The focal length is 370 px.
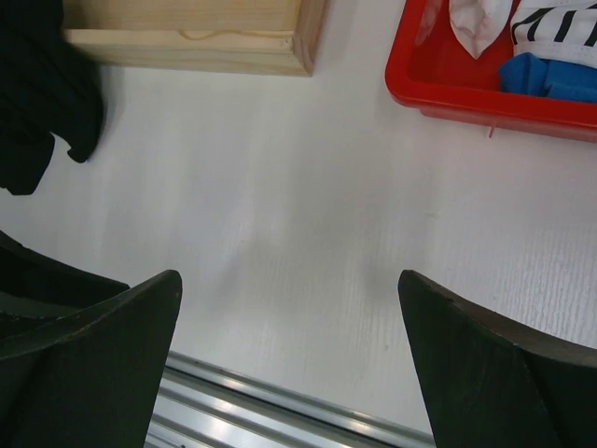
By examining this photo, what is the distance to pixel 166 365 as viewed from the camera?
389 mm

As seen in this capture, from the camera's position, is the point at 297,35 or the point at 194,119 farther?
the point at 194,119

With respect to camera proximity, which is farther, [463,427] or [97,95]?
[97,95]

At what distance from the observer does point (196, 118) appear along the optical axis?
40.0 centimetres

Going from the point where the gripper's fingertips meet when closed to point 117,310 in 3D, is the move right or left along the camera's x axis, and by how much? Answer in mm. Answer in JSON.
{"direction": "left", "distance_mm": 45}

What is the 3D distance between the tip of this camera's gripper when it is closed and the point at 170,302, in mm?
47

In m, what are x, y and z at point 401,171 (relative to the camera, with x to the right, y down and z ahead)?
(0.088, -0.047, 0.310)

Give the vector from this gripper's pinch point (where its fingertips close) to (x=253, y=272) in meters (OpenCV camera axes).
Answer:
(-0.040, 0.024, 0.208)

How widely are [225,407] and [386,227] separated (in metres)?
0.234

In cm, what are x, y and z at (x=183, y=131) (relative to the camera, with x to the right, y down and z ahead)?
(-12.8, -10.7, 40.6)

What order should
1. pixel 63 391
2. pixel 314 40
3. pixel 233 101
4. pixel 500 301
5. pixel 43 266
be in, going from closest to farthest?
pixel 63 391
pixel 43 266
pixel 500 301
pixel 314 40
pixel 233 101

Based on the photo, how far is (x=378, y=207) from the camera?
315mm

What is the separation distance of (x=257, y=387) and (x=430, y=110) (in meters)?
0.286

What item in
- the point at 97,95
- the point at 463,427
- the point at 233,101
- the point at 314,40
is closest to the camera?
the point at 463,427

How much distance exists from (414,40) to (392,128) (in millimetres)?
86

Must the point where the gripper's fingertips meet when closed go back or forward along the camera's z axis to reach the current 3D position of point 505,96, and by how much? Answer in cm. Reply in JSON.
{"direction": "forward", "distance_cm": 6.6}

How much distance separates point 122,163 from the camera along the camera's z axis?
43.8 cm

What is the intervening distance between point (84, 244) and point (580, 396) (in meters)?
0.504

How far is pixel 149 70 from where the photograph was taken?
0.434m

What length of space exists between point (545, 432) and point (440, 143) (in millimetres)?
267

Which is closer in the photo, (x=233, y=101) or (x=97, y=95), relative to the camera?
(x=233, y=101)

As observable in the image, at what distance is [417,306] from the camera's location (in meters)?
0.130

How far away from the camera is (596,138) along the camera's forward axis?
0.245 metres

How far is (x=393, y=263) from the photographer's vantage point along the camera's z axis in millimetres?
306

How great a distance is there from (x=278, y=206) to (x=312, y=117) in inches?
3.58

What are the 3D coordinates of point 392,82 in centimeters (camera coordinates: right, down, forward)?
(6.2, -9.6, 24.1)

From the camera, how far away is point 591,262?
0.253m
